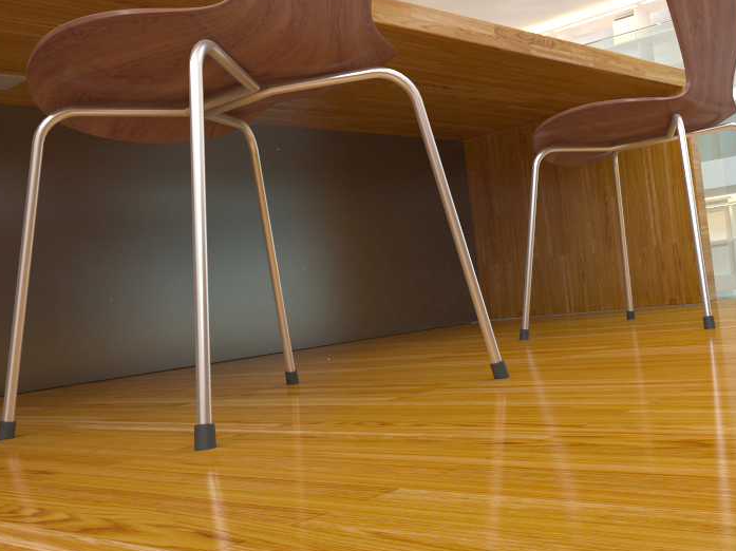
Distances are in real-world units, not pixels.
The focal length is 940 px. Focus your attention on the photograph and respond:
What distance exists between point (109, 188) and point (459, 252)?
114 cm

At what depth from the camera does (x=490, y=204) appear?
9.24ft

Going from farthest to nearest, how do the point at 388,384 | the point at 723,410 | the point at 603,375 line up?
the point at 388,384, the point at 603,375, the point at 723,410

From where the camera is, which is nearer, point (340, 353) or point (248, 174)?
point (340, 353)

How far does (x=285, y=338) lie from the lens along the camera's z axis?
130 centimetres

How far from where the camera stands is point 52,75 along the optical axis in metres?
1.00

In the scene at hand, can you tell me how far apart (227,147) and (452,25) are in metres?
0.73

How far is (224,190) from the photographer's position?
86.7 inches

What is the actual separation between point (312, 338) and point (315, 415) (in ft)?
4.73

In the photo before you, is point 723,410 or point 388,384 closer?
point 723,410

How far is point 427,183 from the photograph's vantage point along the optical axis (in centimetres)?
273

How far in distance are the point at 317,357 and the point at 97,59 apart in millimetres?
1059

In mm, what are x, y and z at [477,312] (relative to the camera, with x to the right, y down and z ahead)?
(125, 43, 1058)

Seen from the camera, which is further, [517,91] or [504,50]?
[517,91]

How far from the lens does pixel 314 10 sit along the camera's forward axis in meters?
0.95

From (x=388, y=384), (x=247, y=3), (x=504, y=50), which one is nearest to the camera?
(x=247, y=3)

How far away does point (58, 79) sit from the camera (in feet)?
3.30

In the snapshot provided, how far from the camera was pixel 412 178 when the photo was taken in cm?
268

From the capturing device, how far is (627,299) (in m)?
2.00

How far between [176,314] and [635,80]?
121cm

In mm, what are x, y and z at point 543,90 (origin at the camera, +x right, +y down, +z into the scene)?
(421, -445, 2229)

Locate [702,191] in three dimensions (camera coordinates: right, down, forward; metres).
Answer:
(0.87, -0.22, 2.39)

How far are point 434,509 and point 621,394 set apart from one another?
0.39 metres
